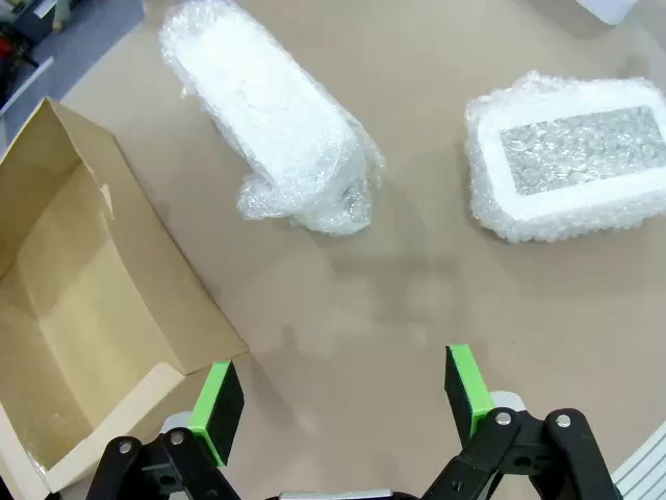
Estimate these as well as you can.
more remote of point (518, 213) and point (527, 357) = Point (527, 357)
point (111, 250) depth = 28 centimeters
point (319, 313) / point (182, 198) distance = 14 centimeters
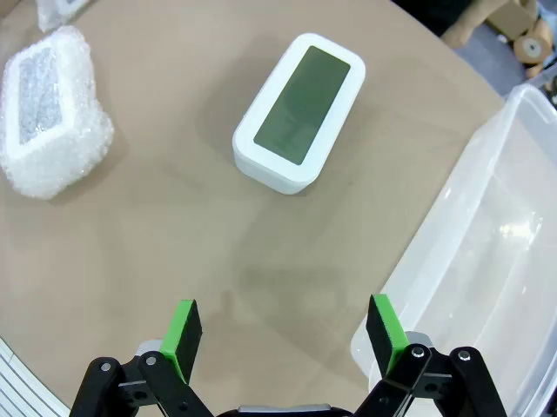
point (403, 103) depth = 31 centimeters
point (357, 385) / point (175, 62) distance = 36 centimeters
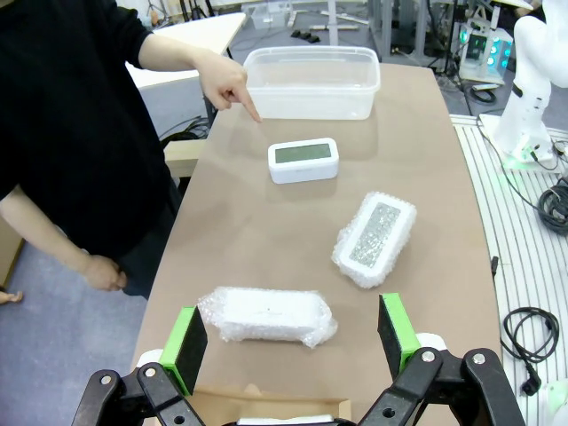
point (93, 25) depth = 44 centimeters
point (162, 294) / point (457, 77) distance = 259 centimeters
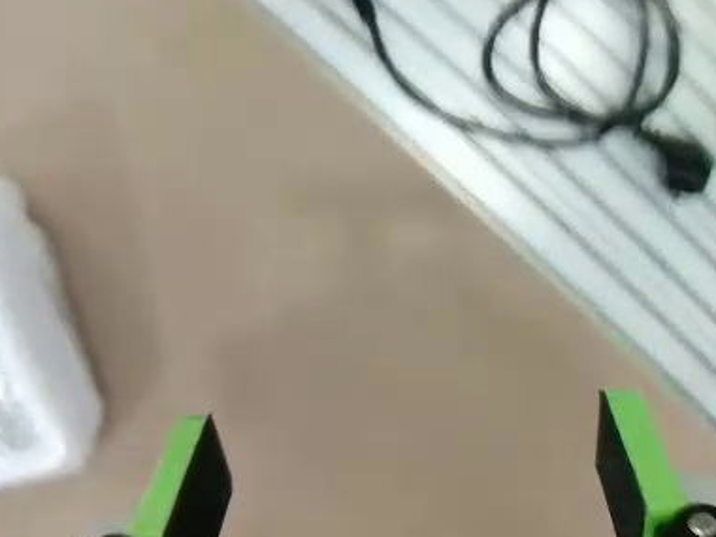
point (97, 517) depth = 36 centimeters
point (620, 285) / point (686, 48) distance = 19 centimeters
